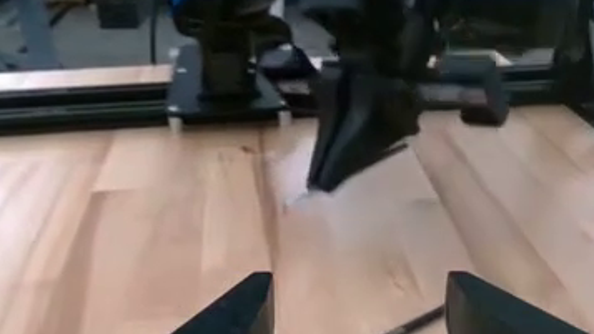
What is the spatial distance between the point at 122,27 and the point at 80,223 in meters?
1.553

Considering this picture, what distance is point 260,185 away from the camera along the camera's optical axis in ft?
1.480

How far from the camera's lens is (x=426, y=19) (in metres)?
0.342

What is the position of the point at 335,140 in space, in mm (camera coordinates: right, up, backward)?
(25, 17, -357)

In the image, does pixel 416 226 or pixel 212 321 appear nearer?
pixel 212 321

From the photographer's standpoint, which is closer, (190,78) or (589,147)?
(589,147)

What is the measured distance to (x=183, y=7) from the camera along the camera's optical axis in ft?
1.663

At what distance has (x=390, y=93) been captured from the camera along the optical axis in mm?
350

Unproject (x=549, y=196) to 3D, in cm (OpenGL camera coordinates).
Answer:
(20.5, -2.4, -42.9)

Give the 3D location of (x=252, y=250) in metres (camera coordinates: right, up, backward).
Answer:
(-0.031, -0.059, -0.377)

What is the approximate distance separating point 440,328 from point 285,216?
0.150 meters

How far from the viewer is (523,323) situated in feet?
0.254

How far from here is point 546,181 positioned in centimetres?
44.9

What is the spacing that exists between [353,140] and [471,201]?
13.3 centimetres

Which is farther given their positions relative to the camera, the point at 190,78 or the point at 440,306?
the point at 190,78

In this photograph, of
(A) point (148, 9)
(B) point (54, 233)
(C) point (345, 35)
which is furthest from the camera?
(A) point (148, 9)

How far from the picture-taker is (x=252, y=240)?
0.387 m

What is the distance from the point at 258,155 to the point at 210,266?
6.23 inches

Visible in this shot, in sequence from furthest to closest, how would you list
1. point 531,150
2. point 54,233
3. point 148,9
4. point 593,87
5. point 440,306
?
point 148,9
point 593,87
point 531,150
point 54,233
point 440,306

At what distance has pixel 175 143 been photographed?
1.706ft

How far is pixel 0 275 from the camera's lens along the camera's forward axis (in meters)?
0.357

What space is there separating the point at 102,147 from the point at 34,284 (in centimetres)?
19.2

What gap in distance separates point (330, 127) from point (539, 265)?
0.171 meters
